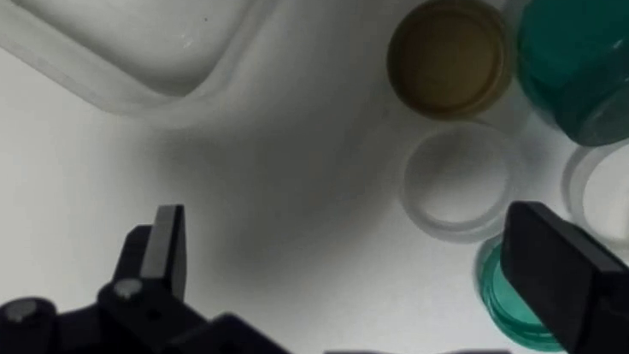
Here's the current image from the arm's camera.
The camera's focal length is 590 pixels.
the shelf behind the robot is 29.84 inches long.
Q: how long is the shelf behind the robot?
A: 29.84 inches
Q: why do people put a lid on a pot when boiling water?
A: it traps the heat so the water boils faster.
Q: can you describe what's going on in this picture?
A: a black two-fingered gripper is reaching in over a pale surface. on the right there's a cluster of round items, including a brown one, some clear ones and a couple of teal green ones. part of a whitish tray or container with a rounded corner shows at the top left.
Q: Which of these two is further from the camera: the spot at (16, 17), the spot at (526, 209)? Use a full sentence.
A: For the spot at (16, 17) versus the spot at (526, 209), the deeper object is the spot at (16, 17).
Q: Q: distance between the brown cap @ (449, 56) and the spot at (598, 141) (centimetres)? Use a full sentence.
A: The actual distance between the brown cap @ (449, 56) and the spot at (598, 141) is close to 5.1 cm.
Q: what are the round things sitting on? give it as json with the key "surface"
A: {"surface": "plain white surface"}
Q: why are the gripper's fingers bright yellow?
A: they aren't, they're black
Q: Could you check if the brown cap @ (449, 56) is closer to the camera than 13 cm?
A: No
